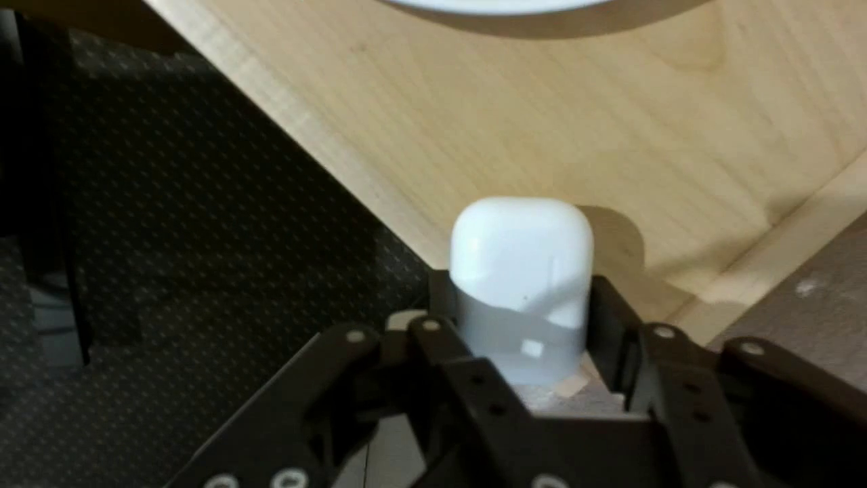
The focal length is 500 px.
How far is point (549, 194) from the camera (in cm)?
18.8
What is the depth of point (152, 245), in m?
0.953
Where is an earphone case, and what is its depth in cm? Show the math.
Pixel: (521, 251)
Endpoints: (453, 286), (589, 294)
Size in pixels = √((589 − 453)² + (294 − 286)²) = 136 px
Real size ≈ 4.1 cm
Distance = focal length × real size / size in pixels = 500 × 4.1 / 136 = 15.1 cm
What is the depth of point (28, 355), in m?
0.987
